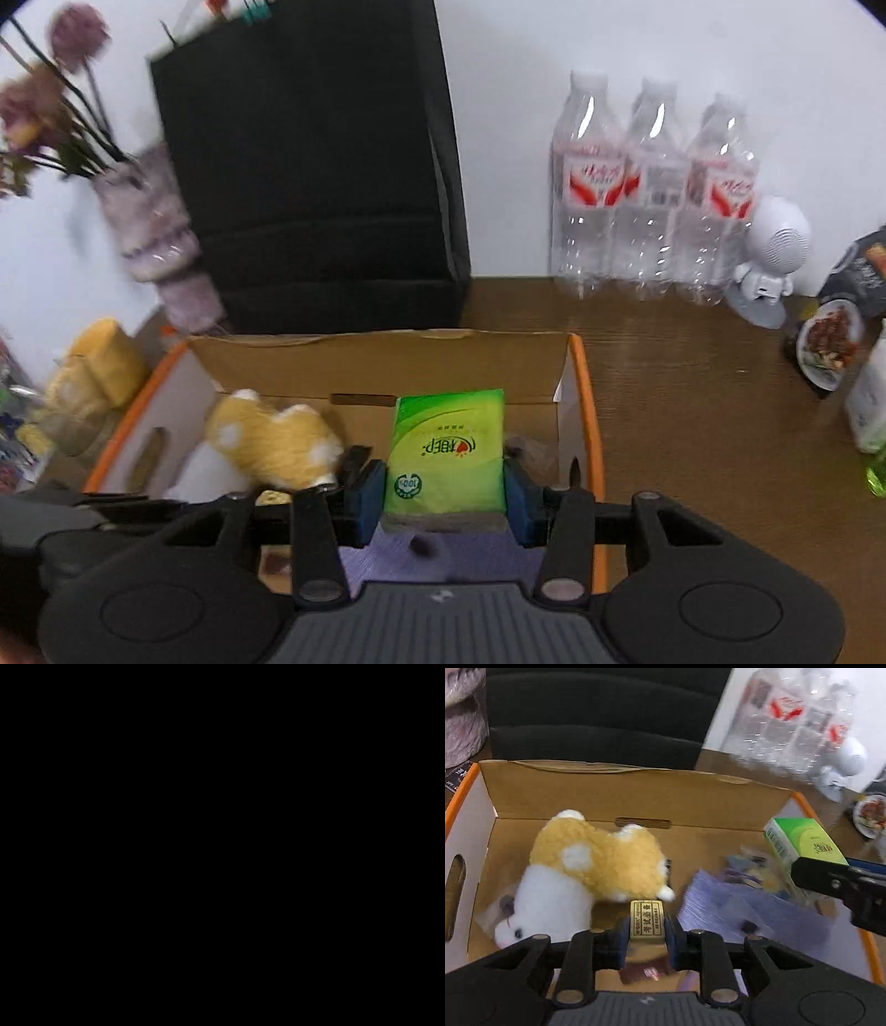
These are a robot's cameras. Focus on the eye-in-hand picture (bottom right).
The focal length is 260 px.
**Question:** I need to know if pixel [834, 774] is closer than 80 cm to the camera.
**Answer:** yes

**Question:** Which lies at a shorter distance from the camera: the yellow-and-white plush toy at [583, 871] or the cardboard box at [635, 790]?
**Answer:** yellow-and-white plush toy

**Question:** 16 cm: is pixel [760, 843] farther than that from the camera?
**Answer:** yes

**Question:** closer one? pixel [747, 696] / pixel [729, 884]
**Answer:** pixel [729, 884]

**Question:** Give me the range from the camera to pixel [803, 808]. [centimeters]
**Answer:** 26.2

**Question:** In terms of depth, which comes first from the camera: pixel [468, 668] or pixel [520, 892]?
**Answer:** pixel [520, 892]

